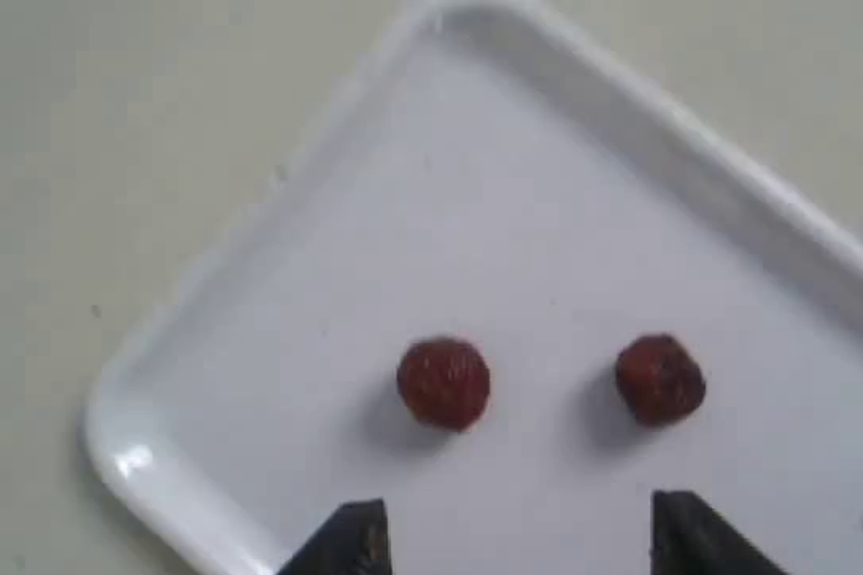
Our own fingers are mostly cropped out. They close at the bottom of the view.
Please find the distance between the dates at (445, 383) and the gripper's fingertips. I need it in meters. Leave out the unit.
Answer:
0.095
